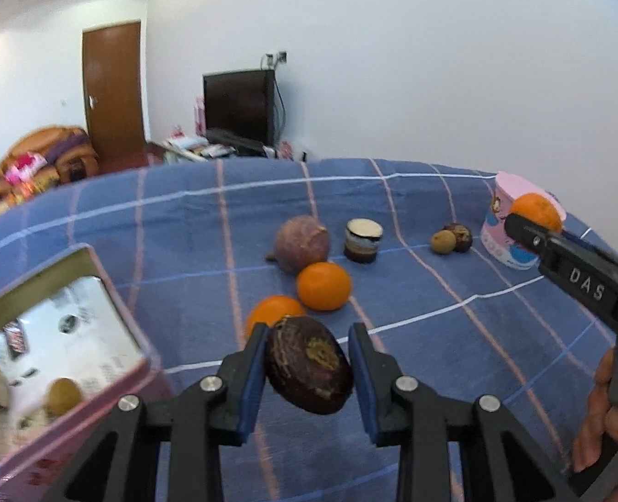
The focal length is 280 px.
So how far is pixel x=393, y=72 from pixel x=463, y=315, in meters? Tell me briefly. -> As the crow flies, pixel x=393, y=72 to pixel x=463, y=315 is 1.121 meters.
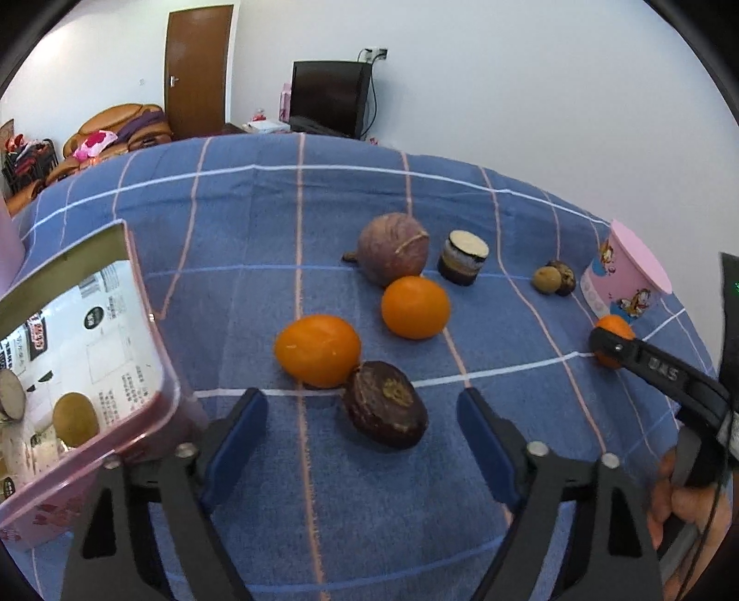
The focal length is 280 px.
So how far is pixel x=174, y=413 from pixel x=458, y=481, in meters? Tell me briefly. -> As the crow flies, pixel x=174, y=413 to pixel x=458, y=481 is 0.124 meters.
